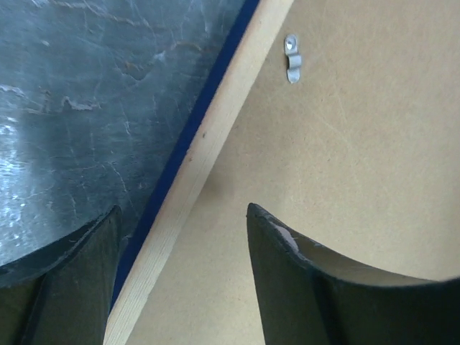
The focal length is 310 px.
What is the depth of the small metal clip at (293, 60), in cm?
14.9
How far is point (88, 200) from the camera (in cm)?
14.8
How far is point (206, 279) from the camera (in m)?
0.173
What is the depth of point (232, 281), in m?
0.179
